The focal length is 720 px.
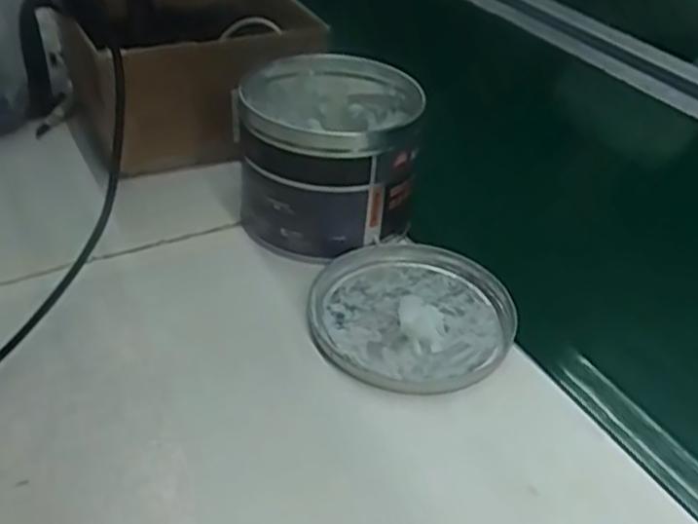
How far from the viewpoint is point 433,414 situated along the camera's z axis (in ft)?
1.321

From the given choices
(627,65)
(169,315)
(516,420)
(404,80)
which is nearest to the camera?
(516,420)

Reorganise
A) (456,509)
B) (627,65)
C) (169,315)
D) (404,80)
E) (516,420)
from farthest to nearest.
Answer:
(627,65) → (404,80) → (169,315) → (516,420) → (456,509)

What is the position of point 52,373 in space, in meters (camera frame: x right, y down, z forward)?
(-0.167, 0.063, 0.403)

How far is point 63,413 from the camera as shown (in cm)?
38.5

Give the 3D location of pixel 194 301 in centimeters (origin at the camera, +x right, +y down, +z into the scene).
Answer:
(-9.8, 2.5, 45.6)

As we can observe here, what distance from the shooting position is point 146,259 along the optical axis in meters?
0.498

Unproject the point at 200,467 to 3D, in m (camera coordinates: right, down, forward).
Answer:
(-0.076, 0.105, 0.366)

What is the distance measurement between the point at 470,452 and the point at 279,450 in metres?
0.101

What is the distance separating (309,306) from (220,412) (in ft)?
0.307

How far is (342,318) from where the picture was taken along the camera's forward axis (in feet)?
1.510

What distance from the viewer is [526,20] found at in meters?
1.132

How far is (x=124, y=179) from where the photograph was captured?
0.550 m

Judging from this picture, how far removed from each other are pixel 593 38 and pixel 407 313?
717 mm

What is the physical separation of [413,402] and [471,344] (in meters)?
0.063

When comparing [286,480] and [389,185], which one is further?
[389,185]

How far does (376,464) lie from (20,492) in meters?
0.176

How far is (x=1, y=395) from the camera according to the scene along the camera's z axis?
1.262 ft

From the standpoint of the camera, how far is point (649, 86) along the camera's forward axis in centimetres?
84.0

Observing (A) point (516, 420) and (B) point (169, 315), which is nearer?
(A) point (516, 420)

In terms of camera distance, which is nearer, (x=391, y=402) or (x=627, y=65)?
(x=391, y=402)

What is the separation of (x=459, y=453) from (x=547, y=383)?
0.239ft

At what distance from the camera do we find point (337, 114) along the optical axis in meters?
0.571
